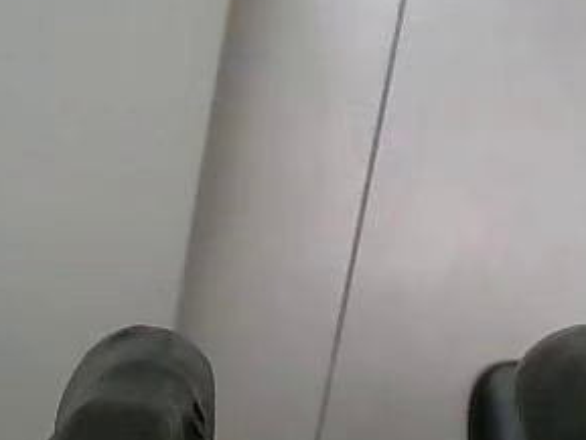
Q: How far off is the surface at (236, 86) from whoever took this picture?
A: 25.7 inches.
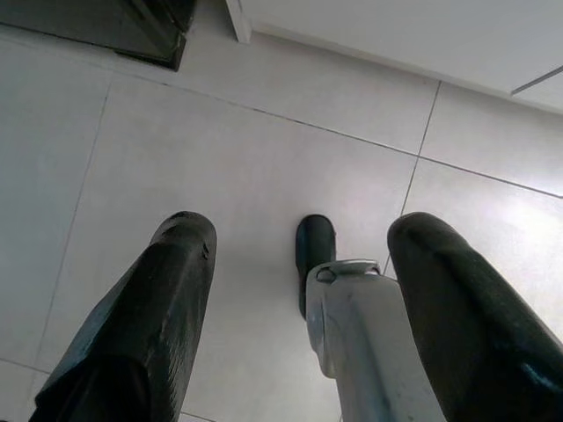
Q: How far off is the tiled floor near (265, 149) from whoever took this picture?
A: 25.1 inches.
